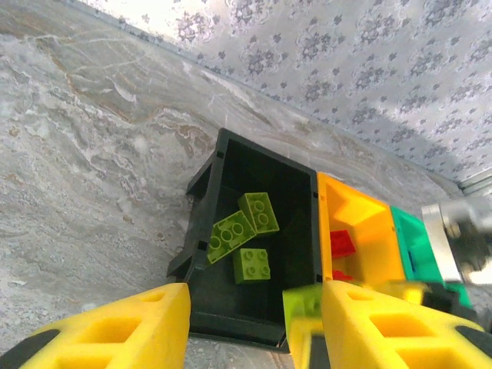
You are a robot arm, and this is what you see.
The distance separating the lime green brick at [251, 268] from the fingertips is 21.7 cm.
The side offset from the fingertips to the orange-yellow plastic bin at [347, 209] works out to 11.9 cm to the right.
From the hand's current position, the black bin at [240, 157] is to the left.
The orange-yellow plastic bin at [347, 209] lies ahead of the gripper tips, along the gripper axis, by 26.2 cm.
Measured along the approach axis, the fingertips are short of the black bin at [240, 157] by 22.8 cm.
